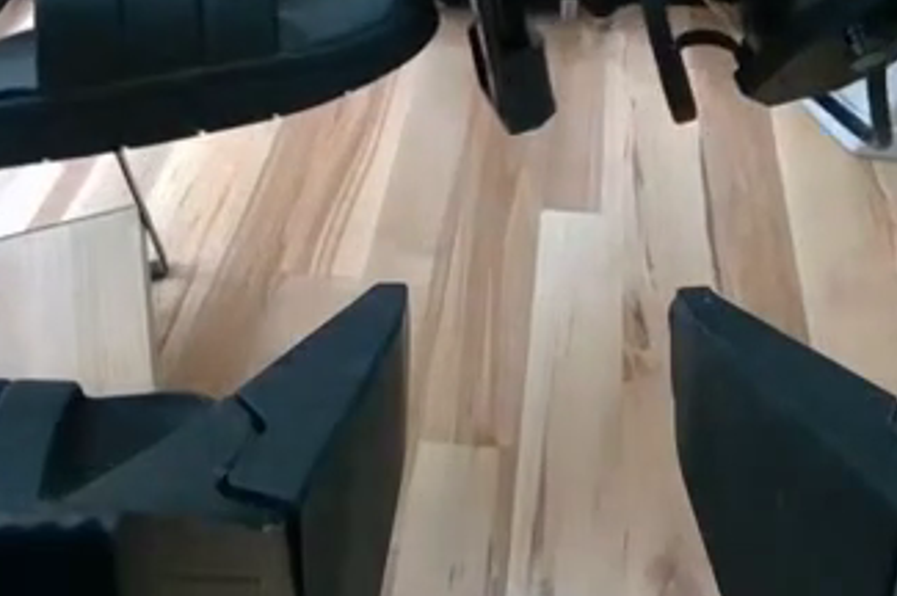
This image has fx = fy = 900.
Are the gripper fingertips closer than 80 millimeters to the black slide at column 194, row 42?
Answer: no
